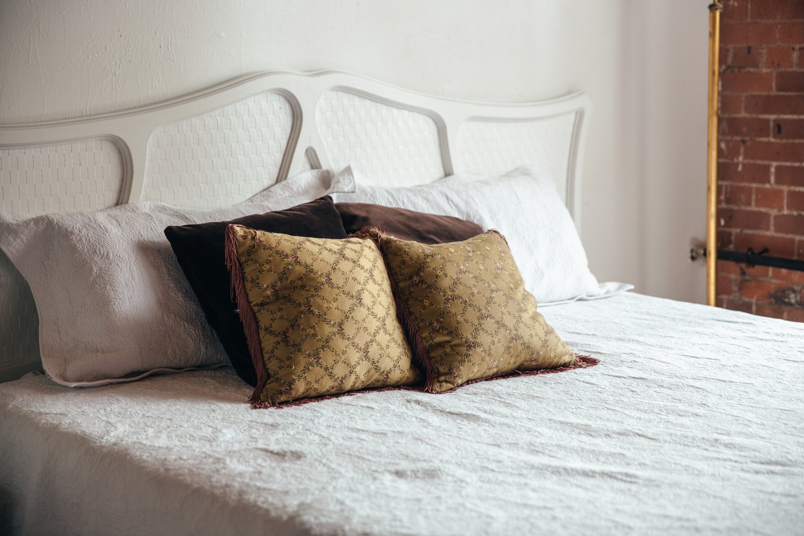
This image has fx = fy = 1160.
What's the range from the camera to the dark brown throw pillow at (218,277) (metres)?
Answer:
2.19 m
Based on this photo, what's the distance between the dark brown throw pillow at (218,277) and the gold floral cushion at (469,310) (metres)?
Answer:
0.48 m
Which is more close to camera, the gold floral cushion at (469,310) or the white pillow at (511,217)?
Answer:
the gold floral cushion
